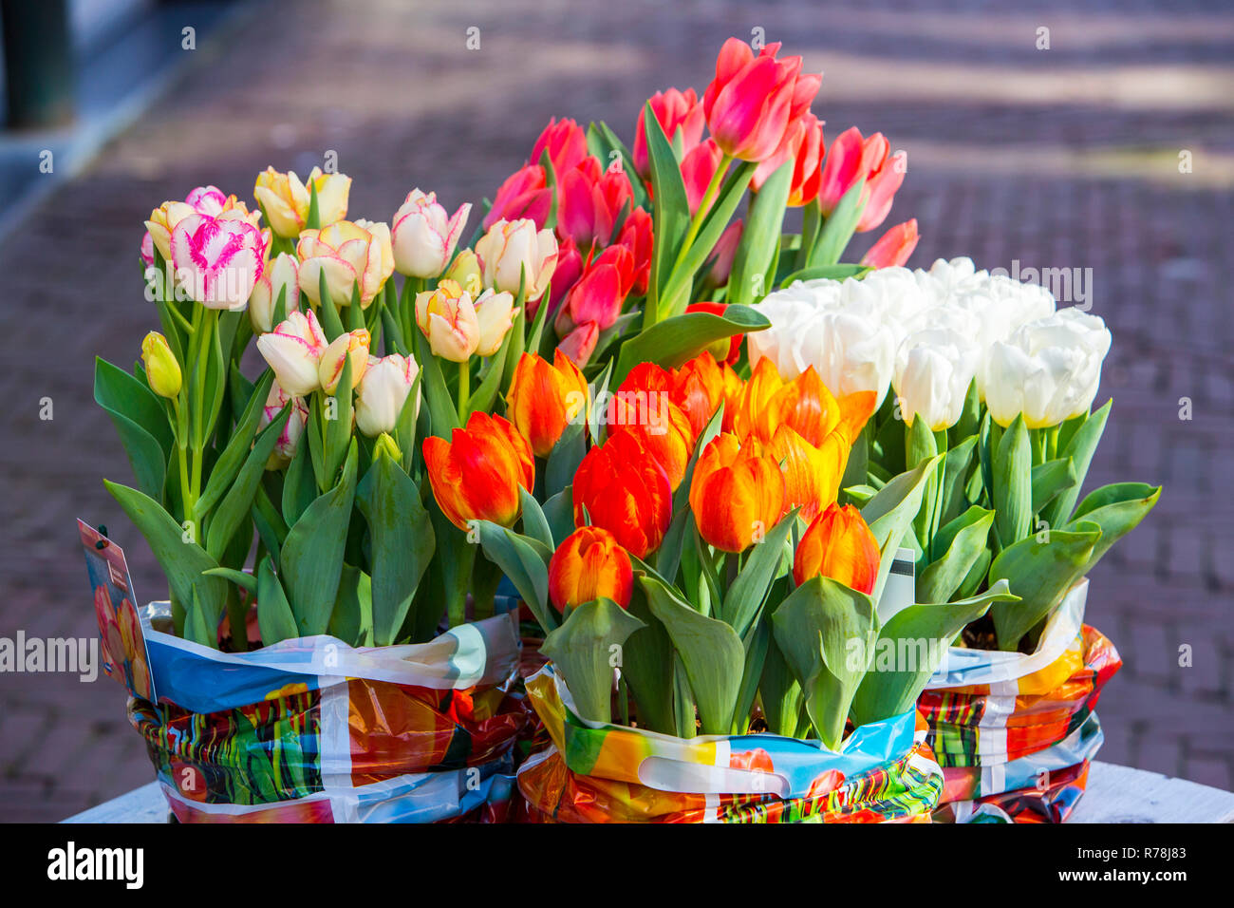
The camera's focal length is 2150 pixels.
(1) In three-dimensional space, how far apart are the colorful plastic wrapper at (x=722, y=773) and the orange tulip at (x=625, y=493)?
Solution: 15.5 centimetres
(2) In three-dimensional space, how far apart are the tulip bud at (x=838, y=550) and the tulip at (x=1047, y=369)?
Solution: 20.4 centimetres
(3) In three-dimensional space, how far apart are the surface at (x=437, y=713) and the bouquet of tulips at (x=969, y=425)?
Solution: 36.0 centimetres
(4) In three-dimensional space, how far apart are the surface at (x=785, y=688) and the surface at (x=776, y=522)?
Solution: 10.8 centimetres
